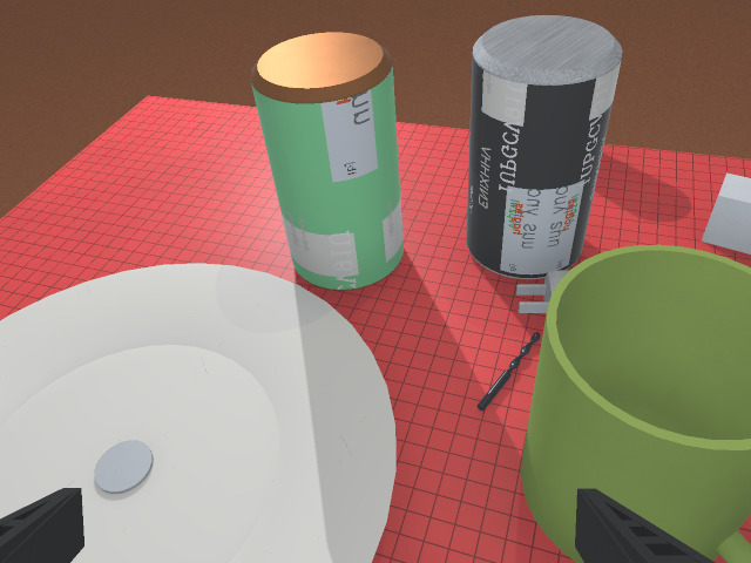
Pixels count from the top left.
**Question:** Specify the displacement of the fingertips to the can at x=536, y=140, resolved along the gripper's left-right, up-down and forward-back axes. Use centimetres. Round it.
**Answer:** right: 8 centimetres, up: 10 centimetres and forward: 16 centimetres

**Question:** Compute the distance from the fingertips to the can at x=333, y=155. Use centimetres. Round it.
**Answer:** 18 centimetres

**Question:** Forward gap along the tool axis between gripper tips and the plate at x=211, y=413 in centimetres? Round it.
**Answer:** 15 centimetres

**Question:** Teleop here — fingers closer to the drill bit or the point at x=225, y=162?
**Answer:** the drill bit

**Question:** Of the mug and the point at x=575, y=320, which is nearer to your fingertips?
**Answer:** the point at x=575, y=320

